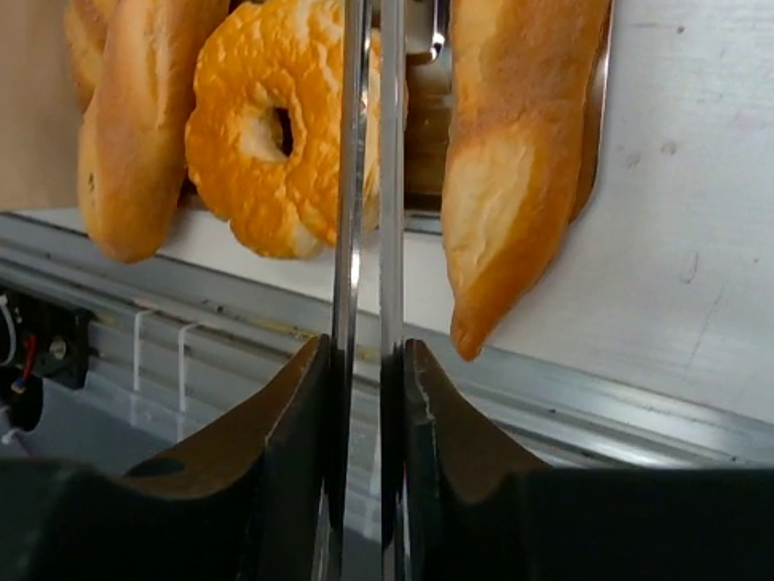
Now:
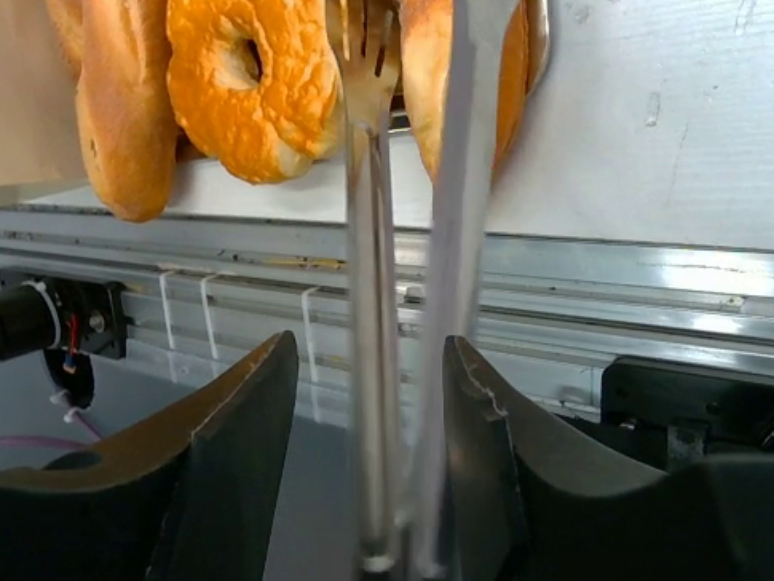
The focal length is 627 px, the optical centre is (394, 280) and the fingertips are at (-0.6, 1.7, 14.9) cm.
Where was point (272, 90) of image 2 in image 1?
[300, 170]
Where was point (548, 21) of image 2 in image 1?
[598, 159]
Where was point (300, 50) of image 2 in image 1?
[338, 138]
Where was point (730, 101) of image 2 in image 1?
[768, 277]
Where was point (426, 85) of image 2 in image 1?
[470, 208]
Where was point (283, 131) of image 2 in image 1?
[305, 215]
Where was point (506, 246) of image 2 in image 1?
[514, 364]
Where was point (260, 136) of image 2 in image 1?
[280, 214]
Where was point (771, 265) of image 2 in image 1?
out of view
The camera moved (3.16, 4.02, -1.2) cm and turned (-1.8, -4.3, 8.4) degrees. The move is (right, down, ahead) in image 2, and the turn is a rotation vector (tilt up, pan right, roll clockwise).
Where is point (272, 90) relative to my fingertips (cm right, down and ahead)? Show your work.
Same point in image 1: (300, 170)
Lens distortion: small
Corrected for the turn = (300, 170) rotated by (1.8, 4.3, -8.4) degrees = (331, 162)
Shift in y = 162 − 90 = 72 px
Pixels from centre = 162 − 280 = -118 px
Depth = (focal length × move down − pixels from centre × move ahead) / shift = (627 × 4.02 − (-118) × (-1.2)) / 72 = (2520.54 − 141.6) / 72 = 2378.94 / 72 = 33.0 cm
Right of the camera = (x − centre x) × depth / focal length = (272 − 394) × 33.0 / 627 = -6.4 cm
Down from the camera = (y − centre y) × depth / focal length = (90 − 280) × 33.0 / 627 = -10.0 cm
Offset = (right, down, depth) − fingertips = (-6.4, -10.0, 33.0) − (-0.6, 1.7, 14.9) = (-5.8, -11.7, 18.1) cm
Between the fingers? no
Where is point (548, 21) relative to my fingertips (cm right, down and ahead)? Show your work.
Same point in image 1: (598, 159)
Lens distortion: small
Corrected for the turn = (598, 159) rotated by (1.8, 4.3, -8.4) degrees = (631, 102)
Shift in x = 631 − 548 = 83 px
Pixels from centre = 631 − 394 = 237 px
Depth = (focal length × move right − pixels from centre × move ahead) / shift = (627 × 3.16 − 237 × (-1.2)) / 83 = (1981.32 − (-284.4)) / 83 = 2265.72 / 83 = 27.3 cm
Right of the camera = (x − centre x) × depth / focal length = (548 − 394) × 27.3 / 627 = 6.7 cm
Down from the camera = (y − centre y) × depth / focal length = (21 − 280) × 27.3 / 627 = -11.3 cm
Offset = (right, down, depth) − fingertips = (6.7, -11.3, 27.3) − (-0.6, 1.7, 14.9) = (7.3, -13.0, 12.4) cm
Between the fingers? no
